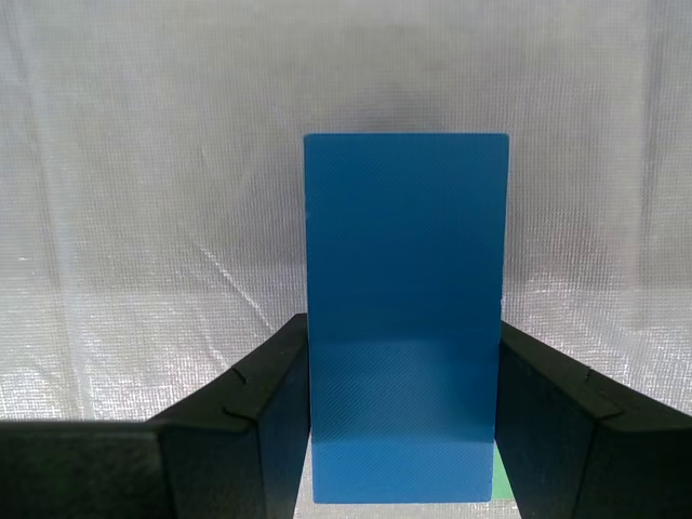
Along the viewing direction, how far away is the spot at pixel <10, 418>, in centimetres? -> 14 centimetres
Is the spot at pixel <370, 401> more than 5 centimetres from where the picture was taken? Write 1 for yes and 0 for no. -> 1
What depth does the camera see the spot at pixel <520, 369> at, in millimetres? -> 77 millimetres
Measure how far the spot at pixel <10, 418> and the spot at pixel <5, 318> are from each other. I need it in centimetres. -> 4 centimetres
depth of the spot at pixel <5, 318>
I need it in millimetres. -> 130 millimetres
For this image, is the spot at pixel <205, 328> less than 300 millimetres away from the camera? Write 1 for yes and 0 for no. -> 1
